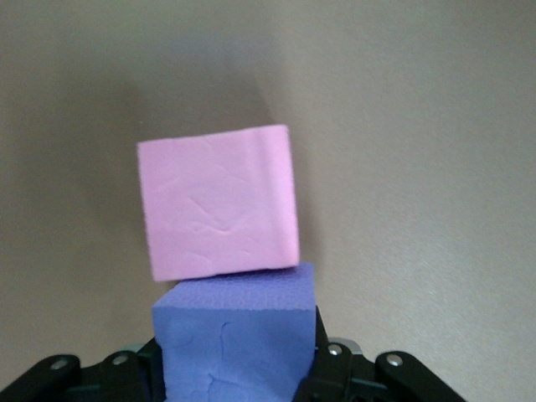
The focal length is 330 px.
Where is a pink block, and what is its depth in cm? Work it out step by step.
Location: (219, 190)
Endpoints: (144, 212), (294, 194)
Apparent span = sqrt((294 - 144)^2 + (212 - 194)^2) = 151 px
Actual span: about 6.2 cm
Distance = focal length * actual span / apparent span = 330 * 6.2 / 151 = 13.5 cm
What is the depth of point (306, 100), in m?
0.19
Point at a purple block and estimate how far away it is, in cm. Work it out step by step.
Location: (235, 334)
Endpoints: (157, 342), (315, 331)
Apparent span = sqrt((315 - 157)^2 + (342 - 331)^2) = 158 px
Actual span: about 5.4 cm
Distance = focal length * actual span / apparent span = 330 * 5.4 / 158 = 11.3 cm
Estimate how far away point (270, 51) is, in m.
0.19
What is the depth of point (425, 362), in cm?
18.9
